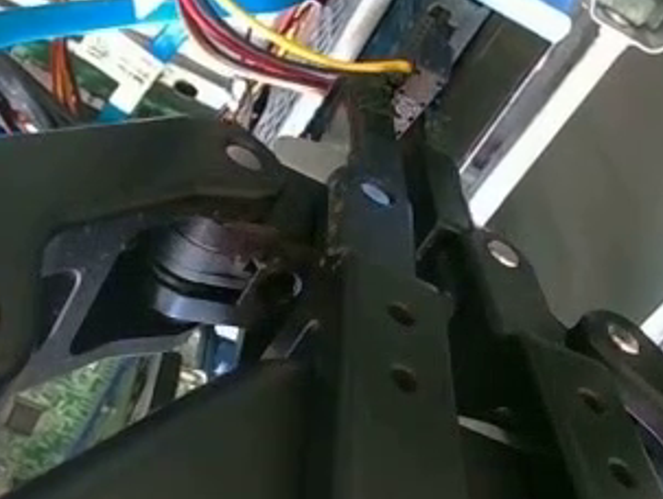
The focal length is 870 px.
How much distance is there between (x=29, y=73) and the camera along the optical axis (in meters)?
0.268

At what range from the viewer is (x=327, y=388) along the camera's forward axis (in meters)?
0.080

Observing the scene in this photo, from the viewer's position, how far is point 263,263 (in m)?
0.112

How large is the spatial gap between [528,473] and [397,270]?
2.6cm

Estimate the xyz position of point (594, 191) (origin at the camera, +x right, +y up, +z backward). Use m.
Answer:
(0.078, 0.017, -0.257)

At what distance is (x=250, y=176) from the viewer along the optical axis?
0.376ft

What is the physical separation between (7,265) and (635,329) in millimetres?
86

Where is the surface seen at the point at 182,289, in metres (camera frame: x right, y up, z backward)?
(-0.019, -0.005, -0.110)

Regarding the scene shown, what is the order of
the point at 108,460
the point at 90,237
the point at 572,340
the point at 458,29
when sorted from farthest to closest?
the point at 458,29
the point at 572,340
the point at 90,237
the point at 108,460

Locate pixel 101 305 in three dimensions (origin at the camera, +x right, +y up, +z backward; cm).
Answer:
(-2.8, -0.7, -10.5)

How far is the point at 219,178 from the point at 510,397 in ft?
0.144

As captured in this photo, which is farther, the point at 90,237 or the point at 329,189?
the point at 329,189

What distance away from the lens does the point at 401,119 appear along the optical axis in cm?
15.7

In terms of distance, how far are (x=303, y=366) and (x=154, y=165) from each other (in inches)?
1.24

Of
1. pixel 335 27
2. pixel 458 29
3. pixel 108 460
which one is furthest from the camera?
pixel 335 27

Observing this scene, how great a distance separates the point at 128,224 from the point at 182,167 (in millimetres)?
13

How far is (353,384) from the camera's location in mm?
79

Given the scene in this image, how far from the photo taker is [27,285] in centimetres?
7.6

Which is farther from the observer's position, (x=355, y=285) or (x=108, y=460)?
(x=355, y=285)

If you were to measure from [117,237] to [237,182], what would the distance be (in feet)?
0.071

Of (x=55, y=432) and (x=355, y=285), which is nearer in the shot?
(x=355, y=285)

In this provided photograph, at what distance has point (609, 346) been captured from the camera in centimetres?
11.6

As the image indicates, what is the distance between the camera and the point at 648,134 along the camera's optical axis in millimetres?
240
